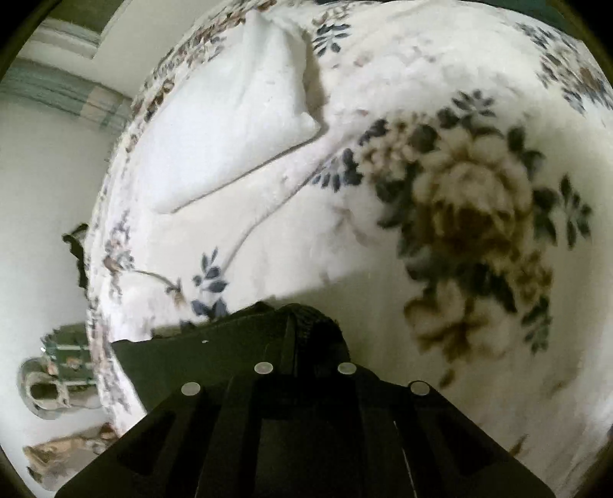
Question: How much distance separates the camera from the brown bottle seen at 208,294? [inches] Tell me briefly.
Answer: I'd need a view that shows the brown bottle, and this one doesn't.

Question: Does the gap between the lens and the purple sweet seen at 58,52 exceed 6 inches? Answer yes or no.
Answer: No purple sweet in view, so I can't say.

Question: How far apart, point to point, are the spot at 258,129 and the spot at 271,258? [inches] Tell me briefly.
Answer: Around 5 inches.

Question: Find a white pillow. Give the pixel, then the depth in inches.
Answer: 230,126, 8 inches

